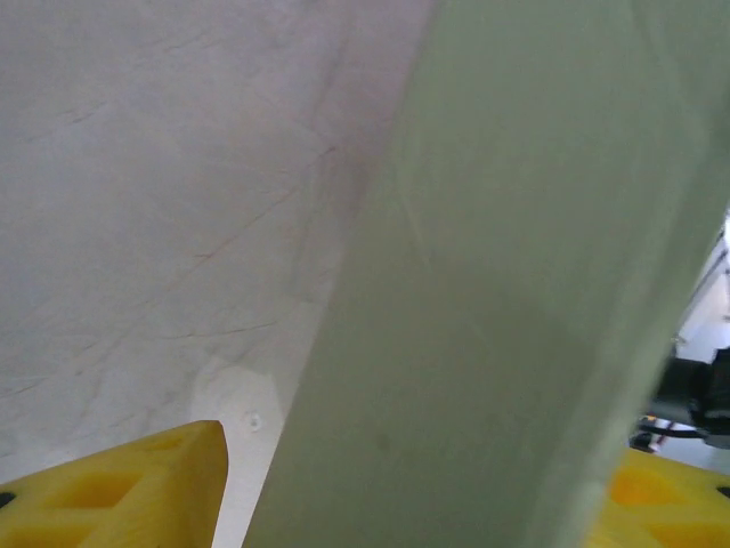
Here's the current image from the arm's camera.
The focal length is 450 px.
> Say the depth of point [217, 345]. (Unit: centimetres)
That's 22.7 centimetres.
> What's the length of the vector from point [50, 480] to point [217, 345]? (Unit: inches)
My estimate is 6.4 inches.
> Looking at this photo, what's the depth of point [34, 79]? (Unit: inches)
About 7.2 inches from the camera.
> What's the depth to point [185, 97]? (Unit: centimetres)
About 21.5 centimetres from the camera.
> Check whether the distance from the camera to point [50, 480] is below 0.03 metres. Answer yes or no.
No
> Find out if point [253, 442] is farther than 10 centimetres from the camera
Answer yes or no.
Yes
